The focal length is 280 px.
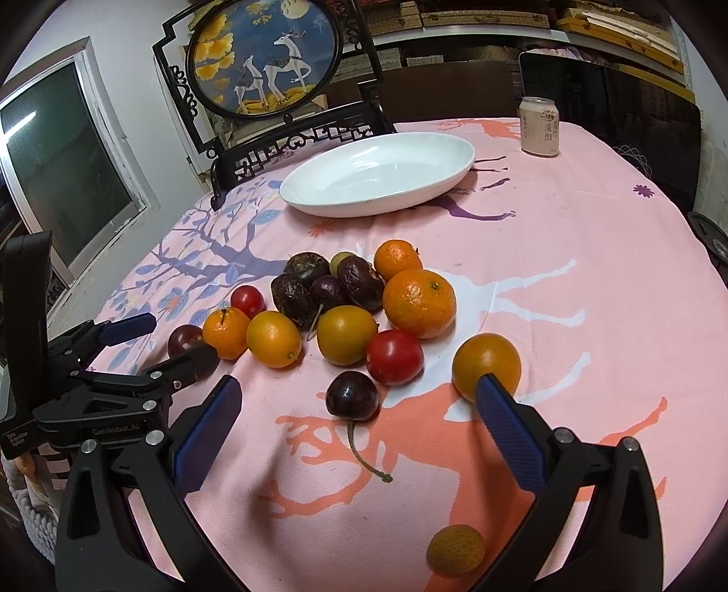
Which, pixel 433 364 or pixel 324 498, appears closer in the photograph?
pixel 324 498

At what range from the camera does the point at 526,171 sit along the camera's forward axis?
29.1cm

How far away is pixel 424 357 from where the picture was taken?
16.3 cm

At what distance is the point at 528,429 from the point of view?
0.066 metres

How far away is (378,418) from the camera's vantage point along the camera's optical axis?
0.143 m

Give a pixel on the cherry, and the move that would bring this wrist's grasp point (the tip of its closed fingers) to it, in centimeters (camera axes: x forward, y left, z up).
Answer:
[351,394], offset (0.2, 0.5, -1.1)

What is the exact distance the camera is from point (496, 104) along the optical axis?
83.1 centimetres

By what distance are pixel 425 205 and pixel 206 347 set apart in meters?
0.245

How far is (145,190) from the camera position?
1.013 m

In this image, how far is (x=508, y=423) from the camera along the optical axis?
77 mm

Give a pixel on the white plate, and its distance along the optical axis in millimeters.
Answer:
(319, 207), 269 millimeters

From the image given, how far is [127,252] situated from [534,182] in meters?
1.470

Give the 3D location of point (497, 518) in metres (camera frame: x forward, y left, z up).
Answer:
(0.087, -0.063, -0.102)

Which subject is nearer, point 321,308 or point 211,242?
point 321,308

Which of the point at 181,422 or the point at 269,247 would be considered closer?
the point at 181,422

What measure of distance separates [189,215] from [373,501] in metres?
0.615

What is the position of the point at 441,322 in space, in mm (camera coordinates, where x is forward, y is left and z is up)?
(153, -45, -14)

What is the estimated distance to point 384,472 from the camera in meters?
0.120

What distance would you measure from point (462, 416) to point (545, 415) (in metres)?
0.047
